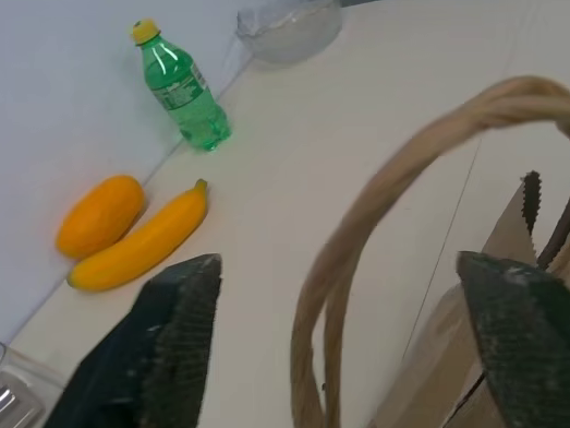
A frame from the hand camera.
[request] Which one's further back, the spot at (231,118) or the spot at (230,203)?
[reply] the spot at (231,118)
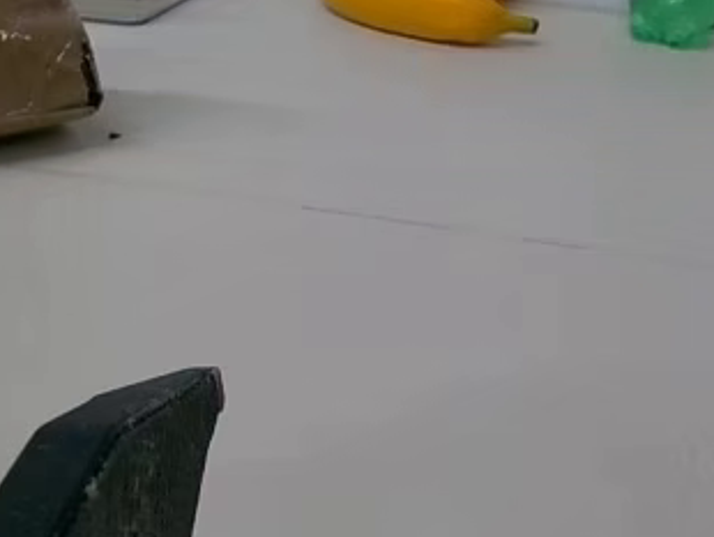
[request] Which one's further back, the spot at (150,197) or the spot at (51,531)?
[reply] the spot at (150,197)
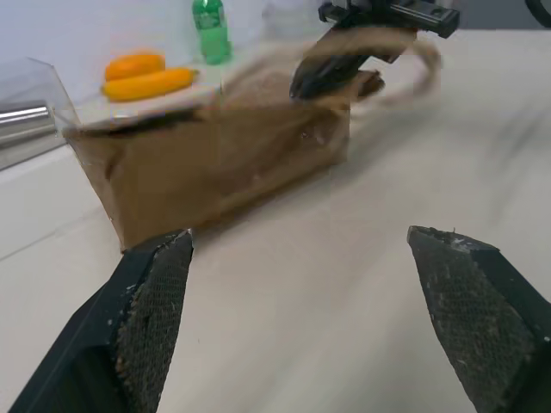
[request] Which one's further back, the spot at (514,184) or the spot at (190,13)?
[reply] the spot at (190,13)
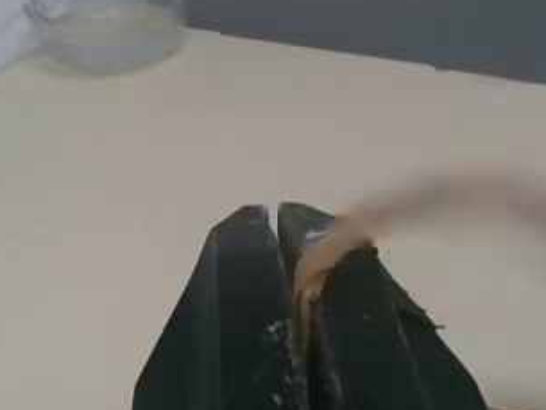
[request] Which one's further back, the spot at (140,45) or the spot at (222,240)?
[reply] the spot at (140,45)
